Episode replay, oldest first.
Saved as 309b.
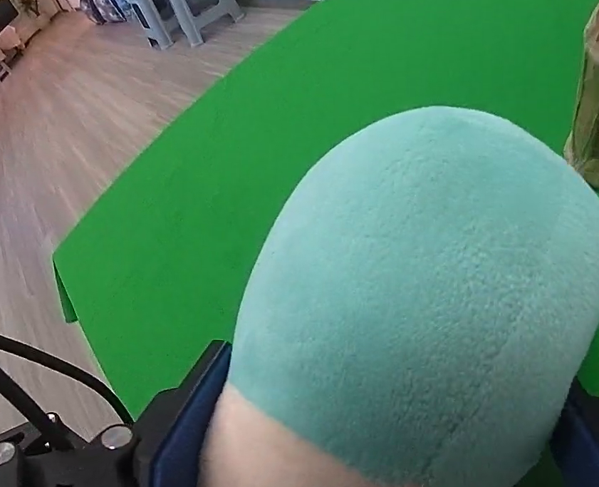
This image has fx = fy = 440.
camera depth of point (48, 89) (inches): 145.6
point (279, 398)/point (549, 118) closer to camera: point (279, 398)
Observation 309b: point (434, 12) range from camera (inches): 13.9
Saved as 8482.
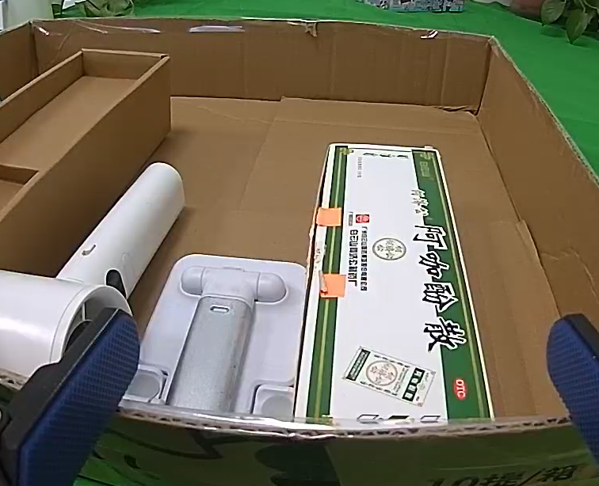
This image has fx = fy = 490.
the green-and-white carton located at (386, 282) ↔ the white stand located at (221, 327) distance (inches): 2.5
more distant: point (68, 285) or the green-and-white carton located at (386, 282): green-and-white carton located at (386, 282)
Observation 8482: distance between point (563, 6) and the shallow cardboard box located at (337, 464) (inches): 33.9
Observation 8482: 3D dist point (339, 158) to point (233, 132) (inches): 5.3
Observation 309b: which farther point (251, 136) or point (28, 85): point (28, 85)
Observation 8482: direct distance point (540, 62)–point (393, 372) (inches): 23.2
